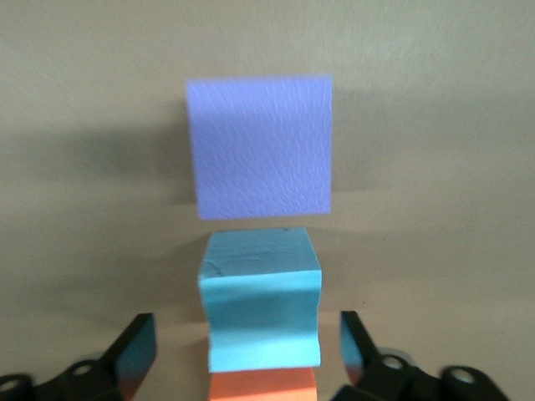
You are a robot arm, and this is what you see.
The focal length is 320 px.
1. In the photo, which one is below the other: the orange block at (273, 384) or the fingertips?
the orange block at (273, 384)
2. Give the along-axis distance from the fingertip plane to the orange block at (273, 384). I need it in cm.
around 1.7 cm
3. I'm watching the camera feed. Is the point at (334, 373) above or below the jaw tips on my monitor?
below
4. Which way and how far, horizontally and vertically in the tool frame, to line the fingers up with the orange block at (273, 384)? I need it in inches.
0.5 in to the right, then 1.9 in down
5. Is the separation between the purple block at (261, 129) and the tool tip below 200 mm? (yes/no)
yes
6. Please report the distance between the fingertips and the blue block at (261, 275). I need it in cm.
around 3.4 cm
